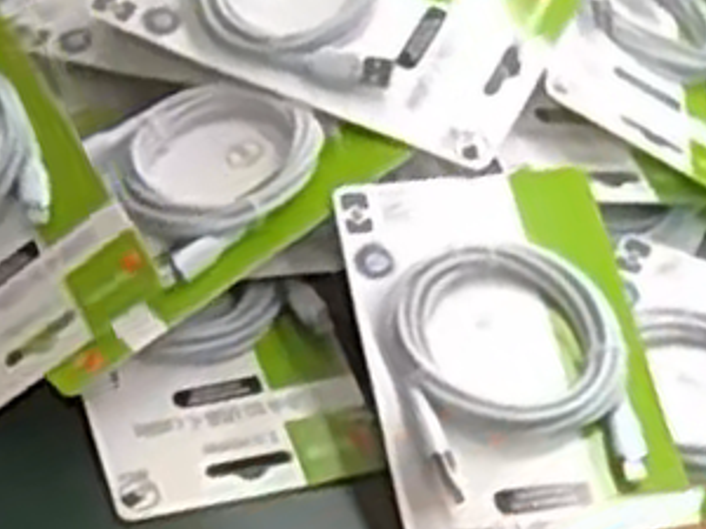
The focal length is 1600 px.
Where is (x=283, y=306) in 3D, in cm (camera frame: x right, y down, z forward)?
(-2.7, 1.6, 61.7)

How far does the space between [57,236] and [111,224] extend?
0.94 inches

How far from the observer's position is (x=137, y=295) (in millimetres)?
575

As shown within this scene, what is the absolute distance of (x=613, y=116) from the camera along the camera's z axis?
0.645 m

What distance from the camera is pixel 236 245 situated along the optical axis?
59.1cm

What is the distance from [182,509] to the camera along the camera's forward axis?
562 mm

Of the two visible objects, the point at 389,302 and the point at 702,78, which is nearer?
the point at 389,302

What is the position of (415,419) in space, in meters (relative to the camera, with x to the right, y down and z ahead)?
(0.021, 0.053, 0.546)

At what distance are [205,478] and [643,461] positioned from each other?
0.502 feet

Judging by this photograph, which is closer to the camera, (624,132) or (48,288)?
(48,288)

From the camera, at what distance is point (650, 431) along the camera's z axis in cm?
56.2

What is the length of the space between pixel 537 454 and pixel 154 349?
5.75 inches

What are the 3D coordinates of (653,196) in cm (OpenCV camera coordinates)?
(12.2, -2.8, 65.9)

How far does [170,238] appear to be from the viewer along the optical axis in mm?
596

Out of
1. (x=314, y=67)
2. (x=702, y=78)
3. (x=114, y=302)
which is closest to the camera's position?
(x=114, y=302)

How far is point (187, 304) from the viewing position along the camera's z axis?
58.5cm

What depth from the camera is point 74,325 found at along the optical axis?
0.576 m

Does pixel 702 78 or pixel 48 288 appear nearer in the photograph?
pixel 48 288

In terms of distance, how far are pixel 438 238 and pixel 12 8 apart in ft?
0.780

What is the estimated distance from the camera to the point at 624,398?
0.561 meters

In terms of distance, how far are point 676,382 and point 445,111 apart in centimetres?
13.6

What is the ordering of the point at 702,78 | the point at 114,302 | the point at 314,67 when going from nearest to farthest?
the point at 114,302, the point at 314,67, the point at 702,78

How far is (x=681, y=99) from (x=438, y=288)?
166 millimetres
